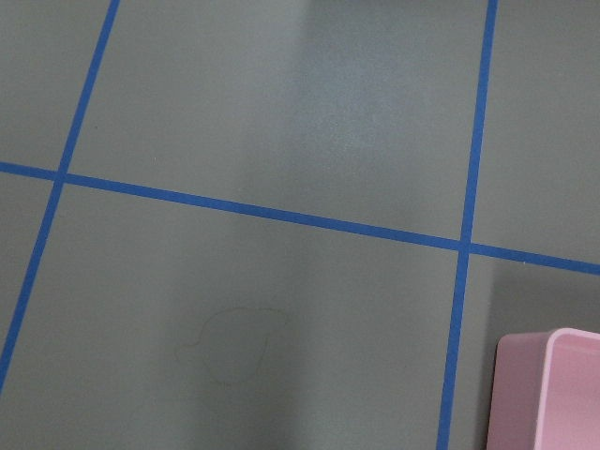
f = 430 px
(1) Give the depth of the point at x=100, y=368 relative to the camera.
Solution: 15.7 in.
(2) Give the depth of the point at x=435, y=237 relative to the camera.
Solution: 16.3 in.
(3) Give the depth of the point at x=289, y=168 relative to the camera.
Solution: 17.0 in.
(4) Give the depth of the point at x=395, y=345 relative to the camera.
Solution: 15.6 in.
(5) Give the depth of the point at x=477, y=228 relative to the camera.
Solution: 16.3 in.
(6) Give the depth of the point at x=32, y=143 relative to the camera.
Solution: 17.4 in.
